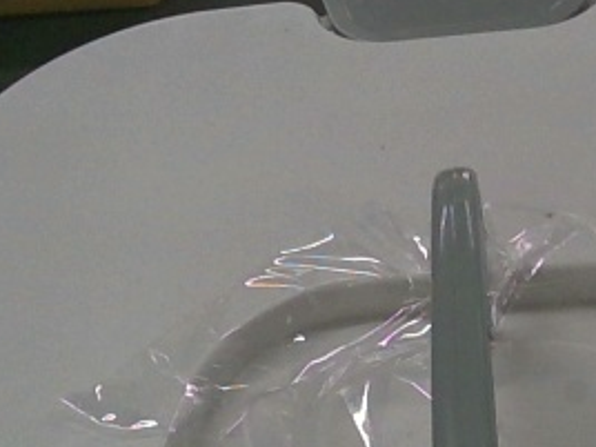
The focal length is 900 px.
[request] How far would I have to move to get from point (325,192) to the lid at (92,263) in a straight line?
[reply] Straight line: 45 mm.
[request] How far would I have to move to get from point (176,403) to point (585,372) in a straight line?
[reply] Straight line: 62 mm.
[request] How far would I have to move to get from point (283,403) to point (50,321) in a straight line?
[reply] Straight line: 48 mm.
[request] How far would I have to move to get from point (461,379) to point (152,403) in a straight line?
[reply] Straight line: 72 mm.
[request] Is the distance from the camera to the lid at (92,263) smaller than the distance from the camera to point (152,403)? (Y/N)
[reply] N
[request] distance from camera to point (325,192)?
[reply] Roughly 172 mm from the viewpoint.
